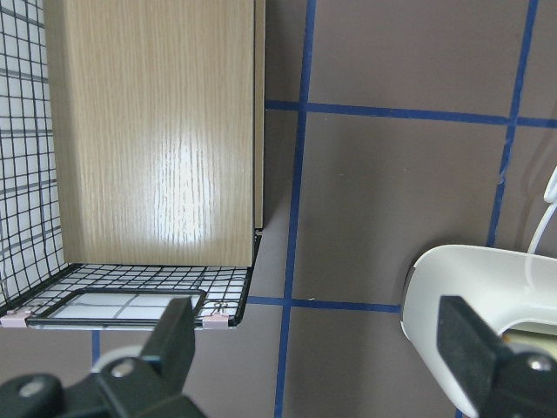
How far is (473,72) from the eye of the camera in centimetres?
46.2

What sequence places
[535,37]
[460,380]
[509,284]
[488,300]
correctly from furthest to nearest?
[535,37] > [509,284] > [488,300] > [460,380]

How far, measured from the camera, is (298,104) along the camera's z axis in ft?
1.520

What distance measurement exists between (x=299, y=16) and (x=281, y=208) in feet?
0.712

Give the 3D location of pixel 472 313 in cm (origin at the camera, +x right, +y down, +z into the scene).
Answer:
(6.1, 3.3, 12.9)

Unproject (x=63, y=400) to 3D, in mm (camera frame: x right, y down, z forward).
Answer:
(-53, 46, 98)

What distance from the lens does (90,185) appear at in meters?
0.407

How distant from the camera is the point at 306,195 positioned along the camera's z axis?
47.8 centimetres

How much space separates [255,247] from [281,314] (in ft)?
0.318

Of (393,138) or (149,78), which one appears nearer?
(149,78)

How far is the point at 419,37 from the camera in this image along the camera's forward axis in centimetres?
45.8

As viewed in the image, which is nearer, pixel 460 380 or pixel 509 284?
pixel 460 380

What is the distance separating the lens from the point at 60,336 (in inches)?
19.55

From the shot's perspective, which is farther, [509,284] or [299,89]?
[299,89]

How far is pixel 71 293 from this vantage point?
37.0 cm

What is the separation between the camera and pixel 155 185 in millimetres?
405

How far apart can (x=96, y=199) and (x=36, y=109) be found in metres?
0.122

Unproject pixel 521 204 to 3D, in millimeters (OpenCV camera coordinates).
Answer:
(287, -8, 480)

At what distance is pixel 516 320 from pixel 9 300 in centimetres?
45.3

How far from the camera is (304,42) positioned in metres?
0.456

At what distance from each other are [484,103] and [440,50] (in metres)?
0.079

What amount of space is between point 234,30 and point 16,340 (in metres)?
0.451

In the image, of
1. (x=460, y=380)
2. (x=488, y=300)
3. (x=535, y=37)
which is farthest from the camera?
(x=535, y=37)
